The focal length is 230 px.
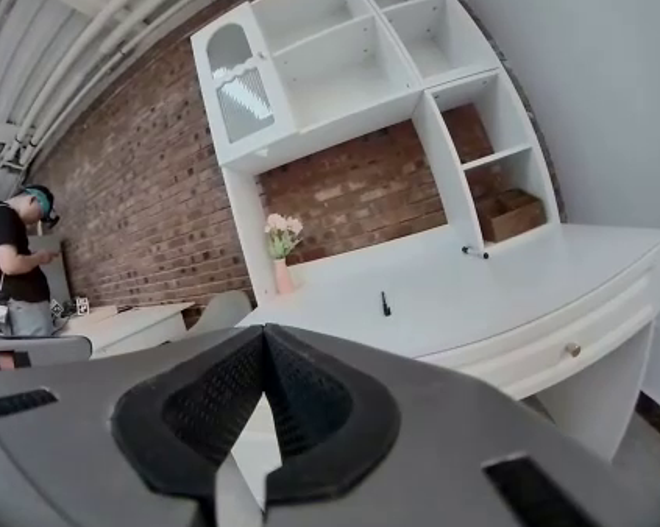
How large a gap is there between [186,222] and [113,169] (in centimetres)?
85.9

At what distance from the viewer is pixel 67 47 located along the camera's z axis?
0.488 metres

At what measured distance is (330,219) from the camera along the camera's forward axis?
1.010m

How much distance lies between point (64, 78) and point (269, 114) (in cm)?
203.8

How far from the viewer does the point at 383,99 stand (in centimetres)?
61.3

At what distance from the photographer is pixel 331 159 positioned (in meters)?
0.957

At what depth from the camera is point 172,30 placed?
855 millimetres

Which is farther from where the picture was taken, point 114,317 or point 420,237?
point 114,317

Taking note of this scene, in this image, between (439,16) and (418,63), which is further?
(418,63)

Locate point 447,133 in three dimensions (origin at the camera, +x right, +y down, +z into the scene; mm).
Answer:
(359, -353, 615)

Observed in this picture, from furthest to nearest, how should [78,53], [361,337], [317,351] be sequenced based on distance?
[78,53], [361,337], [317,351]

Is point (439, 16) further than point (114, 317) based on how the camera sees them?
No

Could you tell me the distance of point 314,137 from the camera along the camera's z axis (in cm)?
73.6

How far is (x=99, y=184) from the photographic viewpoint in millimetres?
1166

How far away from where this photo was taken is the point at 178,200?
1.090 meters

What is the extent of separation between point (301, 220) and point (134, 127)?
4.407 ft

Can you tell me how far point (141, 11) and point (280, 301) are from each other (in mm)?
1904

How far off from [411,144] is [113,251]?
6.473 ft

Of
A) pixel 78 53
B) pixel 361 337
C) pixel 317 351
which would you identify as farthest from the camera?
pixel 78 53

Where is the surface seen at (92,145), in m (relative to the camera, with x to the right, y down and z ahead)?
(-1.880, -0.878, 1.111)

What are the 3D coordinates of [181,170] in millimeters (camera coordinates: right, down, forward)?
(-807, -496, 1052)

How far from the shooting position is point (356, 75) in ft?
2.628

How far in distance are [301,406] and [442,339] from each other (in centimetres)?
34.5
